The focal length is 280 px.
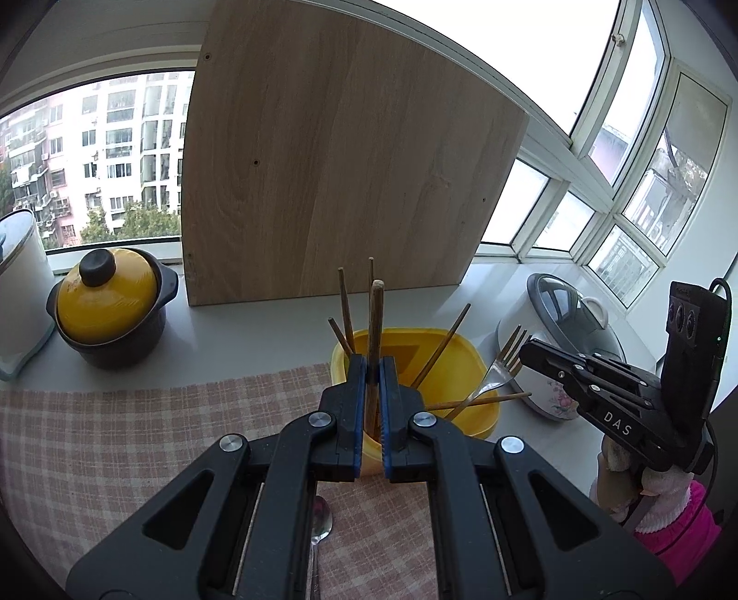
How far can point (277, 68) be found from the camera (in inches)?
8.79

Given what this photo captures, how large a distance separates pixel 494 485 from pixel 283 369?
0.318m

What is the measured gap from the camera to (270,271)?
387 mm

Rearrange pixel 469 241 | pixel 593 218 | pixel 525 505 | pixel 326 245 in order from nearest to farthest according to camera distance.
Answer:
pixel 525 505
pixel 326 245
pixel 469 241
pixel 593 218

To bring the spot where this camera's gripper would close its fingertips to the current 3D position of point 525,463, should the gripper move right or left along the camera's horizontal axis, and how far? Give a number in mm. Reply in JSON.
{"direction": "right", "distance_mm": 40}

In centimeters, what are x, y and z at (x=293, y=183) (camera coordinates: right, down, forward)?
(-9.4, -13.4, 32.4)

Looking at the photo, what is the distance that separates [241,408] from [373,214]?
0.318 meters

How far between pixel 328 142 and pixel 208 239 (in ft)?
0.629

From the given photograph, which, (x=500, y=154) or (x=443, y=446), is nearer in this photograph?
(x=443, y=446)

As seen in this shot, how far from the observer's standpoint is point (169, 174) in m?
0.332

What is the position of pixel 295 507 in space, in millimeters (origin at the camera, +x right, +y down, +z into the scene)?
(-16, 46, 46)

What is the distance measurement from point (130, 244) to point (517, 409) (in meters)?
0.723

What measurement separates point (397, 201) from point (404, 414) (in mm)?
376

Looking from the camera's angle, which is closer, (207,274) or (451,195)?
(207,274)

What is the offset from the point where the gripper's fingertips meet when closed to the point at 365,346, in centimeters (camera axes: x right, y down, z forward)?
(-0.3, 1.2, 11.0)

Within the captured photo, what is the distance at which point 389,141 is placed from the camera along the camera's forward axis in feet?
1.129

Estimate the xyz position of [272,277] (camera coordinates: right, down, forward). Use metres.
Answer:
(-0.141, -0.021, 0.395)

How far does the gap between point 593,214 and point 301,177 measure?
4.991ft

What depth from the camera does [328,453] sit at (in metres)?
0.068

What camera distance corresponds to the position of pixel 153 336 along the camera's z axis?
264 millimetres

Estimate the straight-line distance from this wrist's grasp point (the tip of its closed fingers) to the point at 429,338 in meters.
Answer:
0.155

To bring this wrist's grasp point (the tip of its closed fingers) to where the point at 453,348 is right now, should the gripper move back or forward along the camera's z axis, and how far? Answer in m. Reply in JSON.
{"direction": "forward", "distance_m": 0.147}

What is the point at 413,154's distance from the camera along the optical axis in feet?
1.224

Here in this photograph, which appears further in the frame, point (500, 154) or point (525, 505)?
point (500, 154)

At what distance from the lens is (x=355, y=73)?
0.264m

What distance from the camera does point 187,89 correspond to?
0.252 m

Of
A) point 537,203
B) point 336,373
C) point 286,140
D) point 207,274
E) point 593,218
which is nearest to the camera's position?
point 336,373
